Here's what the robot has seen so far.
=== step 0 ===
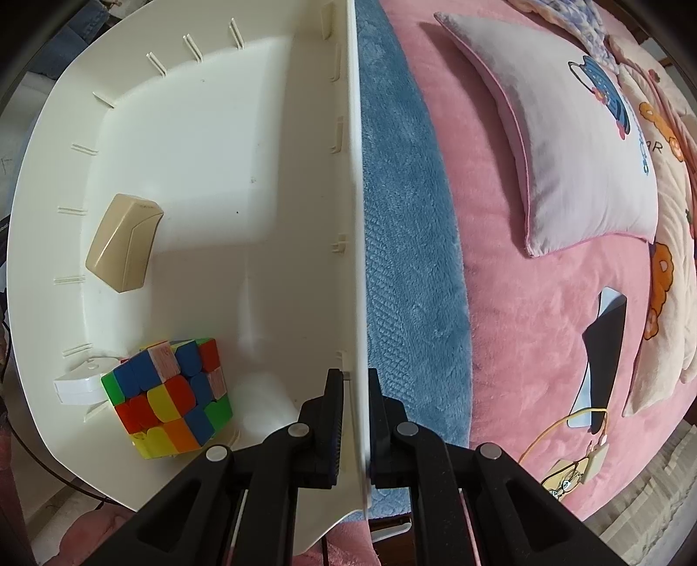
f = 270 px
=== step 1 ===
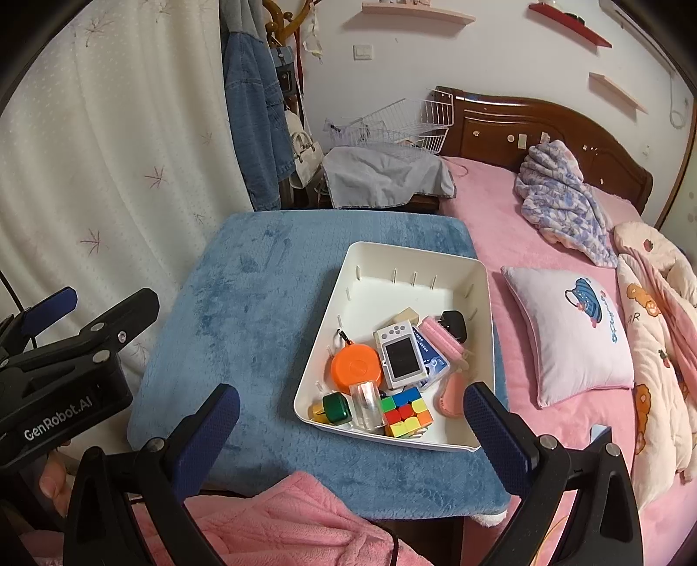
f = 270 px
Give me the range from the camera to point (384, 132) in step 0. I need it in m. Point (384, 132) in step 0 is at a depth of 0.138m.
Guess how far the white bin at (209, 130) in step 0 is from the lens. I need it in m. The white bin at (209, 130) in step 0 lies at roughly 0.133m from the camera.
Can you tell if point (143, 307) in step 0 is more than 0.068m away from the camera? Yes
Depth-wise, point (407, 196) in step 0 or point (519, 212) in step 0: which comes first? Between point (407, 196) in step 0 and point (519, 212) in step 0, the one more in the foreground is point (407, 196) in step 0.
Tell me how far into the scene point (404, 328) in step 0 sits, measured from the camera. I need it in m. Point (404, 328) in step 0 is at a depth of 0.152m.
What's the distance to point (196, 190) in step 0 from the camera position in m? From the lens, point (196, 190) in step 0 is about 0.139m away.
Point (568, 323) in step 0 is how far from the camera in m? Point (568, 323) in step 0 has a depth from the camera of 0.311m.
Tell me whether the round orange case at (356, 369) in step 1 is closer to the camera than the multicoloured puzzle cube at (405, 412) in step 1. No
